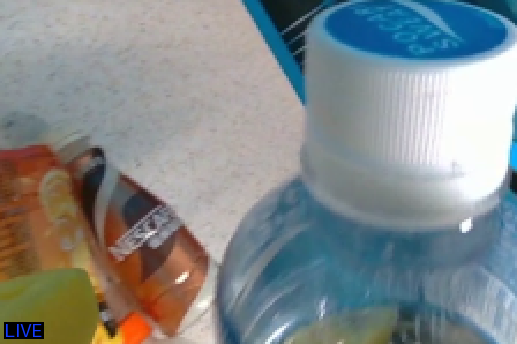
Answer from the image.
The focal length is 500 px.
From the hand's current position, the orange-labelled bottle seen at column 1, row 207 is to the left.
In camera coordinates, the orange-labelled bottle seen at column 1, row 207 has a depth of 25.8 centimeters.
